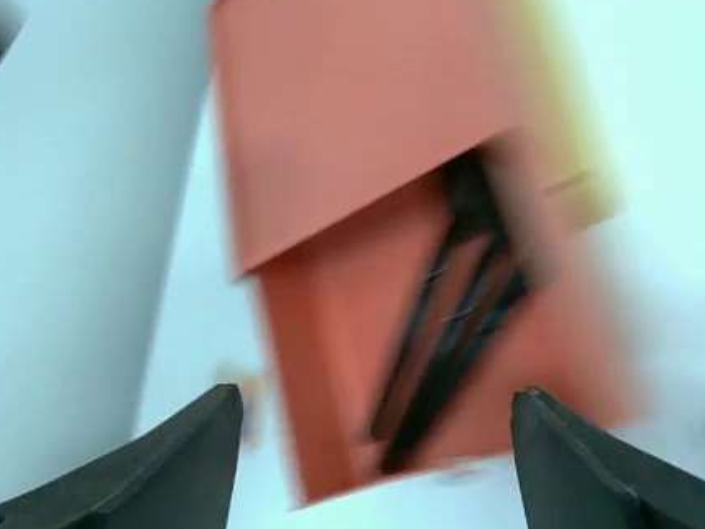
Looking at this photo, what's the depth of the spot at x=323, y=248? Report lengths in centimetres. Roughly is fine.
roughly 43 centimetres
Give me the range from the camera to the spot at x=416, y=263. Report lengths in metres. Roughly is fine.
roughly 0.39 metres
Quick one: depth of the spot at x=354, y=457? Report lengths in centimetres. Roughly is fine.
roughly 39 centimetres
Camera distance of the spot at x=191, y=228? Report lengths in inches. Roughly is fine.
roughly 27 inches
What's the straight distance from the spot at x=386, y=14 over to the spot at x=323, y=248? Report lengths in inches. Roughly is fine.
roughly 6 inches
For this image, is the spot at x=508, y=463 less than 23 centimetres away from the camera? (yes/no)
no
